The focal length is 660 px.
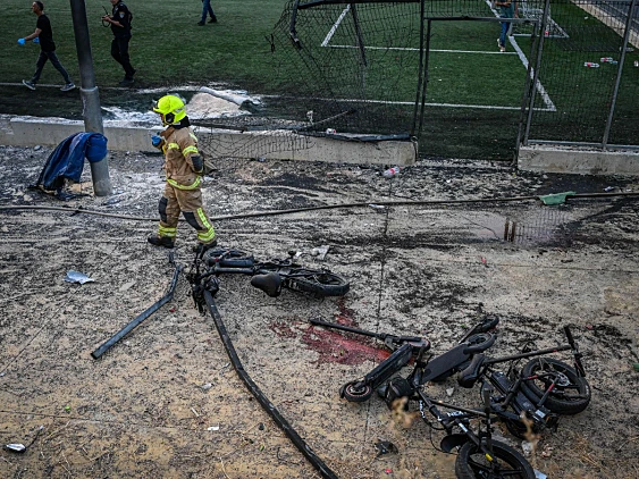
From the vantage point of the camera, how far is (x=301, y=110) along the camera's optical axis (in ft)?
39.4

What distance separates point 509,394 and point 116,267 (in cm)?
438

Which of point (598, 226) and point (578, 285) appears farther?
point (598, 226)

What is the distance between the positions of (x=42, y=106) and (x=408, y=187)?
727 centimetres

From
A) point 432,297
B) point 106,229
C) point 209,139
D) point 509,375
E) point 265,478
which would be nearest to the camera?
point 265,478

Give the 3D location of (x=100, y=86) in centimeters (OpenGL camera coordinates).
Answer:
(-449, 313, -1351)

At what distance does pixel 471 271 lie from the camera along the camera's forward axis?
7.22 m

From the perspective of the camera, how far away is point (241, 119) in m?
11.3

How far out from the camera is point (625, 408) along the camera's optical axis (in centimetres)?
523

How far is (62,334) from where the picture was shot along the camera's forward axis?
240 inches

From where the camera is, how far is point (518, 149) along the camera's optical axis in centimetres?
986

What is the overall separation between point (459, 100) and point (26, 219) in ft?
26.5

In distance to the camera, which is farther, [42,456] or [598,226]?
[598,226]

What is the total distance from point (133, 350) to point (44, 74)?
10475 mm

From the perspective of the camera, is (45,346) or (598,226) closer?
(45,346)

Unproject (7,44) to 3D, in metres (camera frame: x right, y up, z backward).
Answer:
(-7.80, 4.86, -16.47)

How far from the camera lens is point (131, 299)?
666cm

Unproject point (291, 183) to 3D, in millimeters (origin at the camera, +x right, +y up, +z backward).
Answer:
(-409, 809, -9528)

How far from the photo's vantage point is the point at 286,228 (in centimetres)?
818

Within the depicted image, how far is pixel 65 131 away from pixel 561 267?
7692 millimetres

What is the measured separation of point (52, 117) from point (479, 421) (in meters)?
9.44

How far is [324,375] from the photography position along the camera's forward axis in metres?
5.58

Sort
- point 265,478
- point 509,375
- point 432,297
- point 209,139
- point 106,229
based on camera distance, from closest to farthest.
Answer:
point 265,478 → point 509,375 → point 432,297 → point 106,229 → point 209,139
